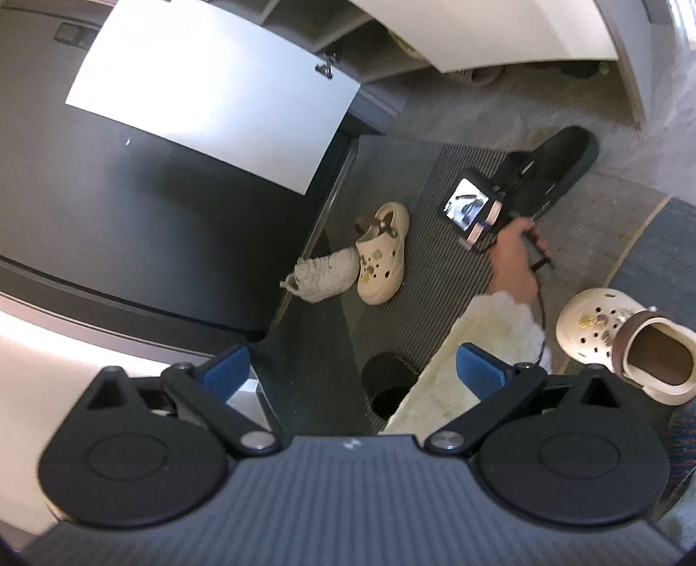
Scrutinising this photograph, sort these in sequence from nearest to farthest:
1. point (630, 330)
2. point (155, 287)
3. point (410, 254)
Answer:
point (630, 330) < point (410, 254) < point (155, 287)

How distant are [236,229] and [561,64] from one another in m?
1.08

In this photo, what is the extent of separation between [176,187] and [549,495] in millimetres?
1112

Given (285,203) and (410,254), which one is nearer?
(410,254)

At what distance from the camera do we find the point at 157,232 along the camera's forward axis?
0.93 meters

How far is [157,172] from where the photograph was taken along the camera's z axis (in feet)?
2.83

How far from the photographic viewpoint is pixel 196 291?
1070 millimetres

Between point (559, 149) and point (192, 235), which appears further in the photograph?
point (192, 235)

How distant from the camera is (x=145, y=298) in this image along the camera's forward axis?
98.5 centimetres

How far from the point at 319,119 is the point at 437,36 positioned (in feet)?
1.57

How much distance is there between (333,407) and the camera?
0.82 meters

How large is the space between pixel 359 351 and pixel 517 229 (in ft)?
1.74

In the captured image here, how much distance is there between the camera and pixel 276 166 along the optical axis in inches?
33.73

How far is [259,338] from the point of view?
1.25 metres

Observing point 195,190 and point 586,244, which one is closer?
point 586,244

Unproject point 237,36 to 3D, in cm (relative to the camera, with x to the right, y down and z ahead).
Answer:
(-31.1, -62.5, 64.4)

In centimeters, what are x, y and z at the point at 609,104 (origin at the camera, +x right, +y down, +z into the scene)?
(49.0, -32.7, 41.5)

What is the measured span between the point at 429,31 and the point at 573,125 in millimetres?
329

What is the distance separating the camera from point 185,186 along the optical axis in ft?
3.04

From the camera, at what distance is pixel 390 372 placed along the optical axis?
2.134 ft

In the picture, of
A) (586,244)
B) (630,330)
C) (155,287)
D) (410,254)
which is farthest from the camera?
(155,287)

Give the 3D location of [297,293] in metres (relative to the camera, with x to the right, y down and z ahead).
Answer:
(-0.178, 0.060, 0.984)

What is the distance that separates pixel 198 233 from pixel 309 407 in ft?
2.20
